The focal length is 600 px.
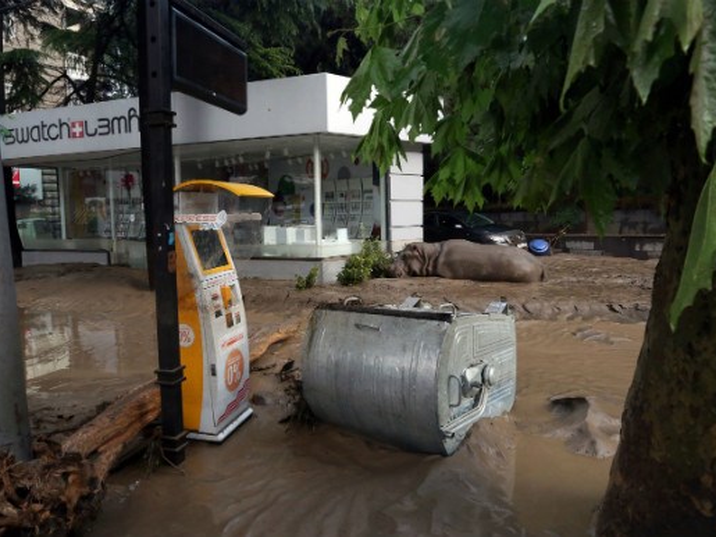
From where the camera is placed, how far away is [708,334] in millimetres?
1904

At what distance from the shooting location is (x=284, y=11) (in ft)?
45.5

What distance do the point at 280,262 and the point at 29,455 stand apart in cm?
806

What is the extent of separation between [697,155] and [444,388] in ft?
5.97

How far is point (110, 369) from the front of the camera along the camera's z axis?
21.7 feet

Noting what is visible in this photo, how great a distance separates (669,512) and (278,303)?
26.6 feet

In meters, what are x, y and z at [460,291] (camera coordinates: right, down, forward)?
(1.69, 0.38, 9.78)

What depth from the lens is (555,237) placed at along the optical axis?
1802cm

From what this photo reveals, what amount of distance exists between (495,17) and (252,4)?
13953 mm

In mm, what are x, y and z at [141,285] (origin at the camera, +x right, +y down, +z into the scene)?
(-4316, 345, 11890)

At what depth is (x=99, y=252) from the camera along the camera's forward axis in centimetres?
1608

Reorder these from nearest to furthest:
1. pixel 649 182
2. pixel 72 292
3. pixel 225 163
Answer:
pixel 649 182, pixel 72 292, pixel 225 163

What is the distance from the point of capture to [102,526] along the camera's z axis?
319 centimetres

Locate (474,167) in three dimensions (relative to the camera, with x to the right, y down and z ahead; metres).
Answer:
(0.59, -0.51, 2.99)

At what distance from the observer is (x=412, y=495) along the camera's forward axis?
332cm

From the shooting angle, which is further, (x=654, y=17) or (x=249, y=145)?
(x=249, y=145)

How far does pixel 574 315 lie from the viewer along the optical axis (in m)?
8.45

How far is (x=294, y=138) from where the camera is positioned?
36.7 feet

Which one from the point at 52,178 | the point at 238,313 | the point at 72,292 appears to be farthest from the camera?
the point at 52,178

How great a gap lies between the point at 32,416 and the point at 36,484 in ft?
7.98

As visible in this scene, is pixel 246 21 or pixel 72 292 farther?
pixel 246 21

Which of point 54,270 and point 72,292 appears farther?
point 54,270

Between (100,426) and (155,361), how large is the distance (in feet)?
11.5
